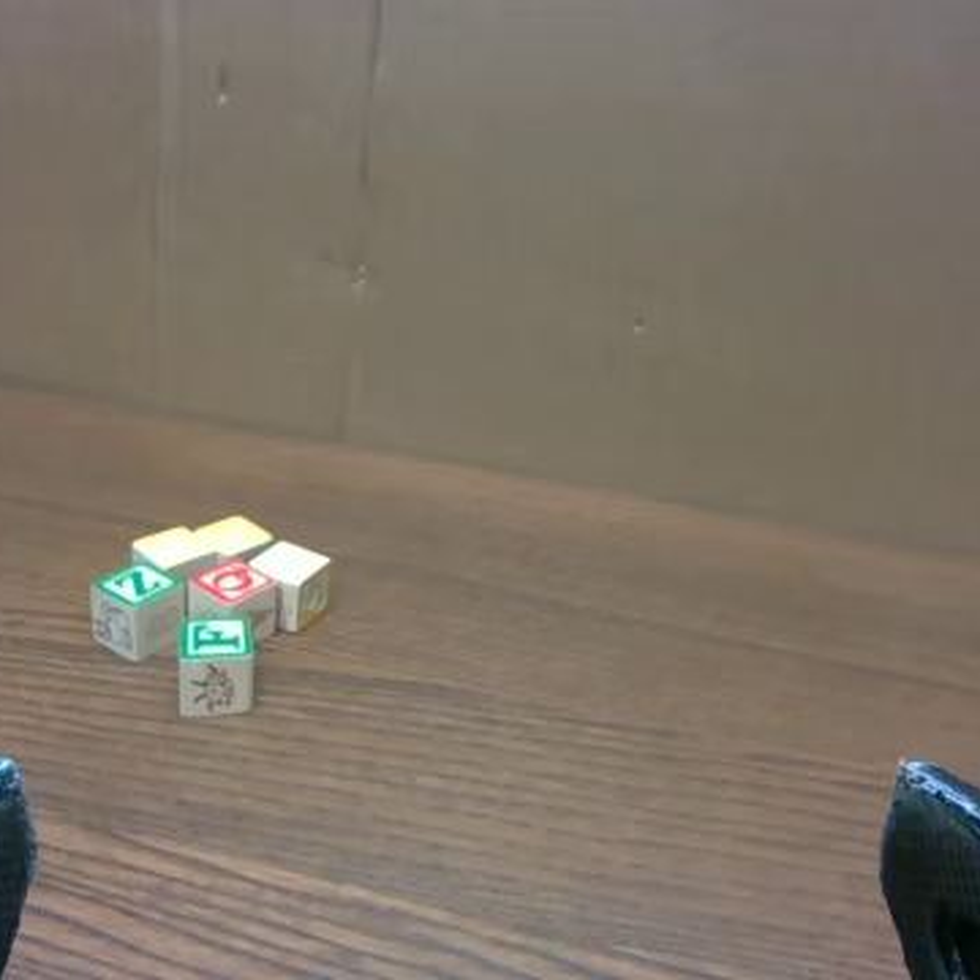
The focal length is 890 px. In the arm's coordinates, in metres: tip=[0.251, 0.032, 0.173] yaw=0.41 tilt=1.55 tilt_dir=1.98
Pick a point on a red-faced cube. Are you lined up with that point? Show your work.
Red-faced cube: pixel (232, 589)
Where the gripper would land if lowered straight down: below the picture
Gap right in the picture ≈ -0.085 m
Gap up in the picture ≈ 0.277 m
Picture right, in the arm's axes = (cos(yaw), sin(yaw)) = (cos(0.41), sin(0.41)) = (0.917, 0.399)
Picture up, in the arm's axes = (-sin(yaw), cos(yaw)) = (-0.399, 0.917)
Move = gap right × picture right + gap up × picture up = -0.085 × (0.917, 0.399) + 0.277 × (-0.399, 0.917) = (-0.188, 0.220) m
Goal = tip + move = (0.251, 0.032) + (-0.188, 0.220) = (0.063, 0.252) m
Distance to move = √((-0.188)² + 0.220²) = 0.289 m
Lined up (within 0.02 m)? 0.289 ≥ 0.02, so no
